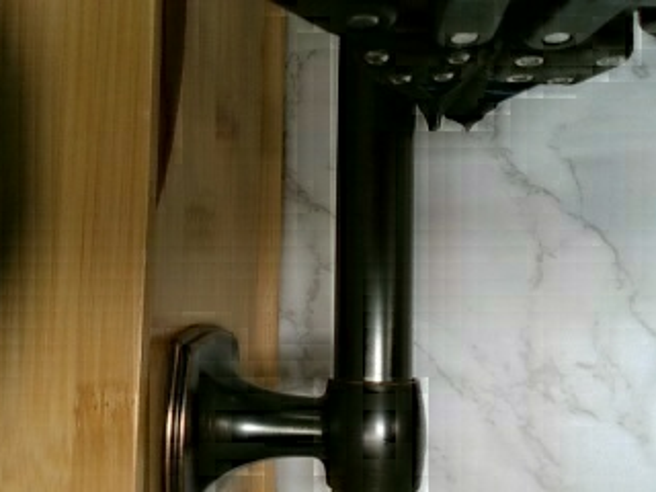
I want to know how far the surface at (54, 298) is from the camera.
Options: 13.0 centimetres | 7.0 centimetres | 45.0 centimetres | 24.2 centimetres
13.0 centimetres
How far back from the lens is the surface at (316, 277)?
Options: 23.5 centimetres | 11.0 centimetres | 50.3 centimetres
23.5 centimetres
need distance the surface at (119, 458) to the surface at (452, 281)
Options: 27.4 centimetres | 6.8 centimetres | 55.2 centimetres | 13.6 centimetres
13.6 centimetres
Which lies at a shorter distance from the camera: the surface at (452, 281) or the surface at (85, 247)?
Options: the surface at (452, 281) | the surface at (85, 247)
the surface at (85, 247)
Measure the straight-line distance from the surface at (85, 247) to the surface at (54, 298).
1.2 centimetres
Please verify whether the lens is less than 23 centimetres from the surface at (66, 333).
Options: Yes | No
Yes
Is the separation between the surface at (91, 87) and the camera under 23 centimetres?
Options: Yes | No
Yes
